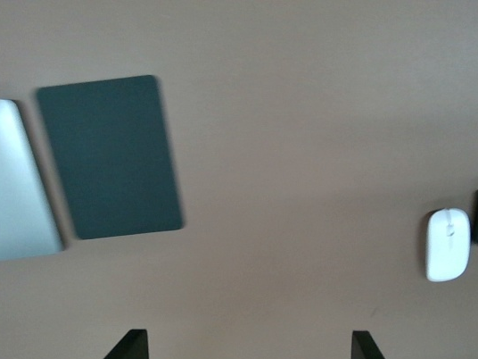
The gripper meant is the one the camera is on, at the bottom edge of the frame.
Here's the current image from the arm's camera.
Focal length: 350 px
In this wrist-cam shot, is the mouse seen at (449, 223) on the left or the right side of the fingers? Right
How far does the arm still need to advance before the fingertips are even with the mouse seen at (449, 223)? Approximately 324 mm
